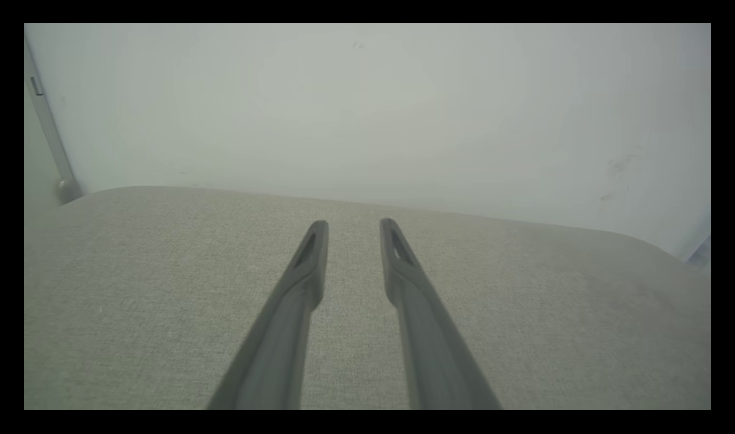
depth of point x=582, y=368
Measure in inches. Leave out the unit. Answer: 9.0
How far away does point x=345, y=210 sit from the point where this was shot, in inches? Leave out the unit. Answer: 16.7
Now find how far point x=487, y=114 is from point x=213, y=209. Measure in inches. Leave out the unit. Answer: 22.9
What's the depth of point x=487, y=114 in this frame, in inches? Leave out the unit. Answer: 23.5
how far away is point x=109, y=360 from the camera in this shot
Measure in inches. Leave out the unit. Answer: 6.9
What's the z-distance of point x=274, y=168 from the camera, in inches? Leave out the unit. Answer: 24.9
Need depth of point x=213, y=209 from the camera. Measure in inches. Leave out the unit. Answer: 14.9
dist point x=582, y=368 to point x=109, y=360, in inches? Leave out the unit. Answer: 15.0
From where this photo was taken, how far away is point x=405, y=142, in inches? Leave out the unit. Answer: 24.2
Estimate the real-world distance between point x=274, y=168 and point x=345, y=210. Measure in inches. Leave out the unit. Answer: 11.7
